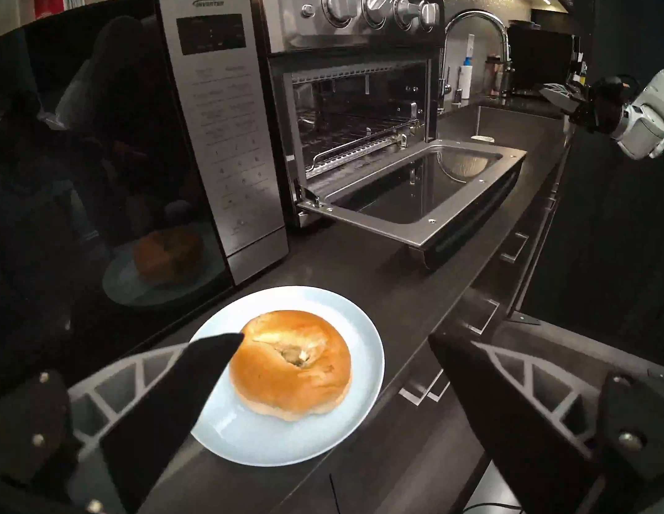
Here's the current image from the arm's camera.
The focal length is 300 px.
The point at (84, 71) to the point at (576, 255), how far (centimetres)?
144.0 cm
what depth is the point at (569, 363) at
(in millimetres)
1124 mm
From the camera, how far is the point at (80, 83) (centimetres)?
17.2 cm
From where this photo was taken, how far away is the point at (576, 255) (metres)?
1.060 m
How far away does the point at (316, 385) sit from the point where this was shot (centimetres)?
21.9 cm
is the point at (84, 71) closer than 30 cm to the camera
yes
